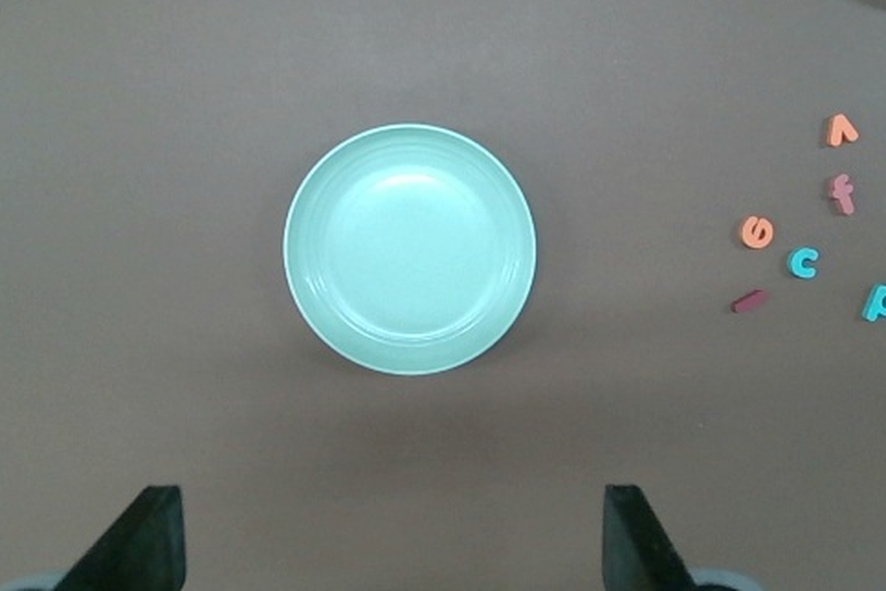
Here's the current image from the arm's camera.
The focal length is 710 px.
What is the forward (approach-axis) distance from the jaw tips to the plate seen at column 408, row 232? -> 412 mm
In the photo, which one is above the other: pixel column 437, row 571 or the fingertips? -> The fingertips
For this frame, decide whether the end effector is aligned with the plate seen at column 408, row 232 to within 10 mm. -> Nope
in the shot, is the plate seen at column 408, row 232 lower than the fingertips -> Nope
